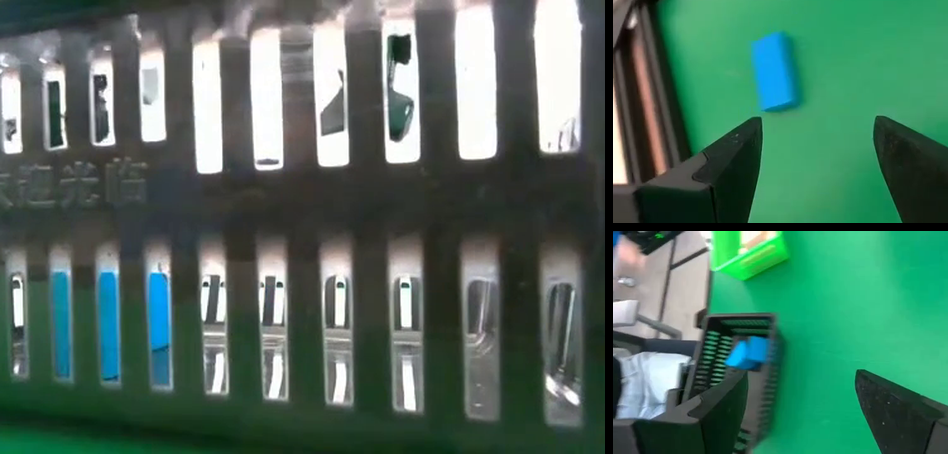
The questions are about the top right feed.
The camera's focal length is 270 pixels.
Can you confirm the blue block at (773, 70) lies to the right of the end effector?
No.
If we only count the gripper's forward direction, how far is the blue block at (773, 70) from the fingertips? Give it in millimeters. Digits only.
111
